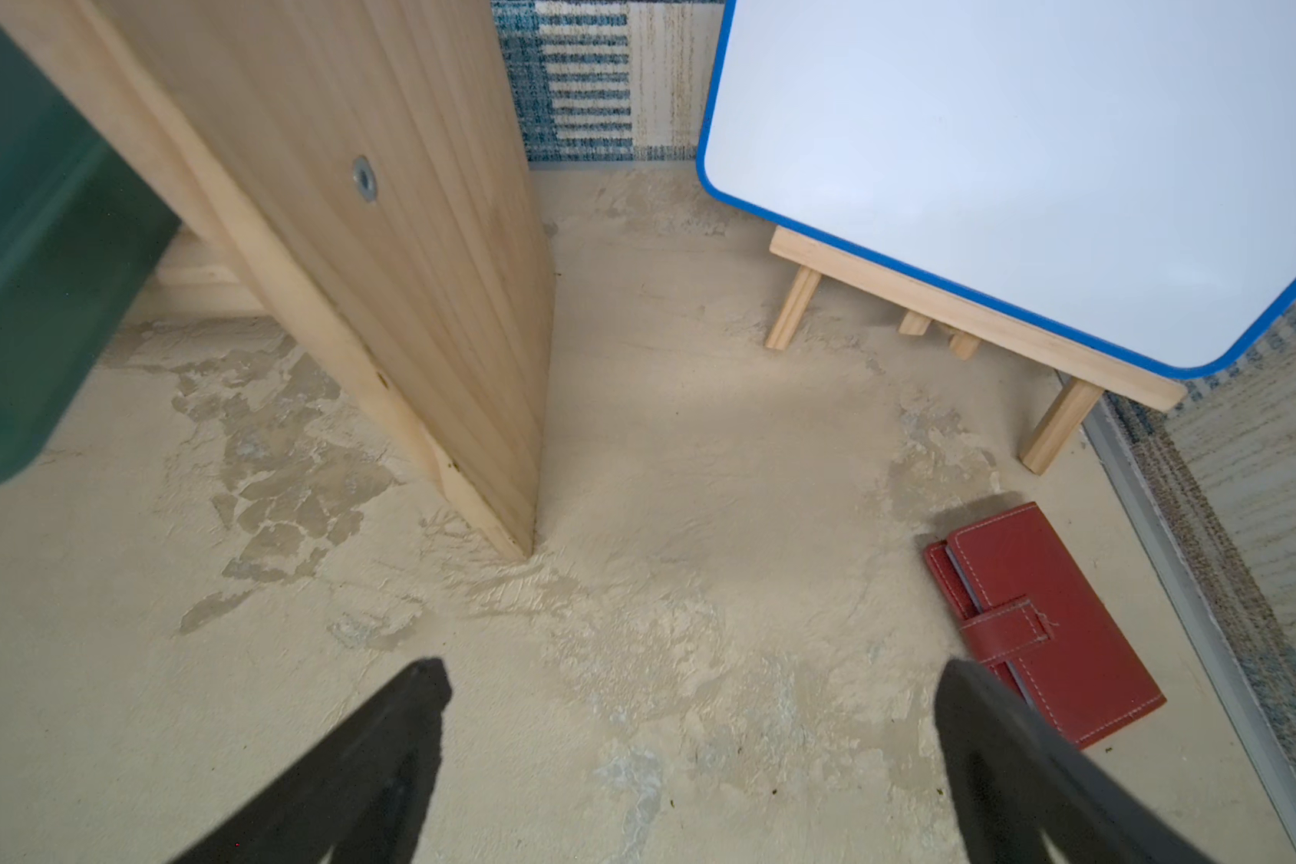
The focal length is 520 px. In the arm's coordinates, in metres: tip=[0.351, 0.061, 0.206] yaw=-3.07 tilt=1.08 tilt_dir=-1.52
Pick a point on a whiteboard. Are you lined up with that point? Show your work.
Whiteboard: pixel (1083, 144)
Spot straight below the gripper: (674, 752)
Offset right in the image ≈ 0.181 m
Offset up in the image ≈ 0.220 m
Image right, in the arm's axes = (cos(yaw), sin(yaw)) = (cos(-3.07), sin(-3.07)) = (-0.997, -0.072)
Image up, in the arm's axes = (-sin(yaw), cos(yaw)) = (0.072, -0.997)
Move = offset right · image right + offset up · image up = 0.181 · (-0.997, -0.072) + 0.220 · (0.072, -0.997) = (-0.165, -0.232) m
Target = tip + move = (0.351, 0.061) + (-0.165, -0.232) = (0.186, -0.171) m
Length of the move = √((-0.165)² + (-0.232)²) = 0.285 m
Lined up (within 0.02 m)? 0.285 ≥ 0.02, so no
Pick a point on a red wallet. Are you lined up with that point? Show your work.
Red wallet: pixel (1056, 620)
Spot straight below the gripper: (674, 752)
Offset right in the image ≈ 0.200 m
Offset up in the image ≈ 0.057 m
Image right, in the arm's axes = (cos(yaw), sin(yaw)) = (cos(-3.07), sin(-3.07)) = (-0.997, -0.072)
Image up, in the arm's axes = (-sin(yaw), cos(yaw)) = (0.072, -0.997)
Move = offset right · image right + offset up · image up = 0.200 · (-0.997, -0.072) + 0.057 · (0.072, -0.997) = (-0.195, -0.071) m
Target = tip + move = (0.351, 0.061) + (-0.195, -0.071) = (0.156, -0.010) m
Length of the move = √((-0.195)² + (-0.071)²) = 0.208 m
Lined up (within 0.02 m)? 0.208 ≥ 0.02, so no
